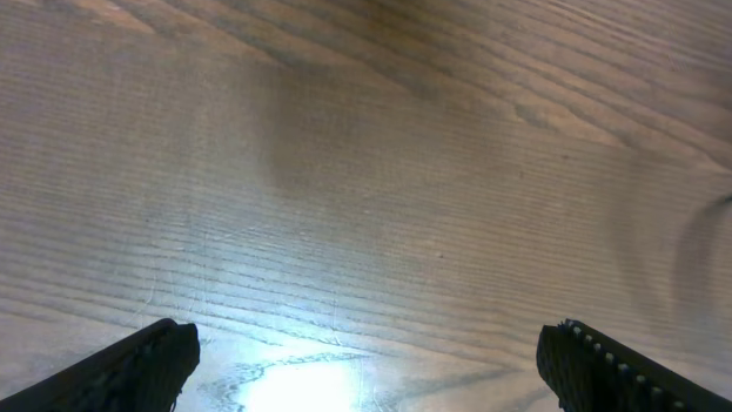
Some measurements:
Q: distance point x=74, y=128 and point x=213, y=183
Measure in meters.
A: 0.084 meters
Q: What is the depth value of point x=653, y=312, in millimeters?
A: 304 millimeters
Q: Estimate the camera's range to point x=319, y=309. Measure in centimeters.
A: 25.7 centimeters
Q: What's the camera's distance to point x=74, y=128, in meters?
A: 0.225 meters
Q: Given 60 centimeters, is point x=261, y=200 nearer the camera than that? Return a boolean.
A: true
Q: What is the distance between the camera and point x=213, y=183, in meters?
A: 0.241 meters
